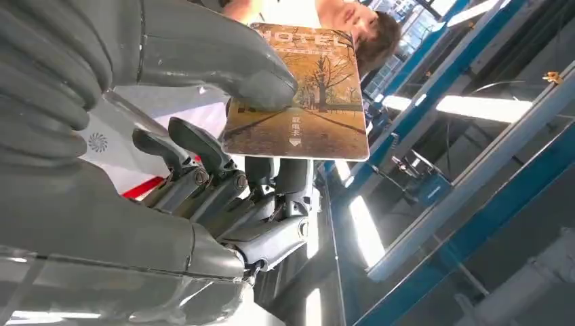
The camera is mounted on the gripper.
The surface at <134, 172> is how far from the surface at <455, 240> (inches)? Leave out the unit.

88.6

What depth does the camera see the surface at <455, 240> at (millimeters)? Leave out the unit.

2227

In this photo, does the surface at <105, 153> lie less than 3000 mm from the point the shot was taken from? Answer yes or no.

yes

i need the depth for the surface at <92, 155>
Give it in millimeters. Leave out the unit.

1317

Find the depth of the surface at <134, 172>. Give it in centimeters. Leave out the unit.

141.8

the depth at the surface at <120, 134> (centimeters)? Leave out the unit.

138.0

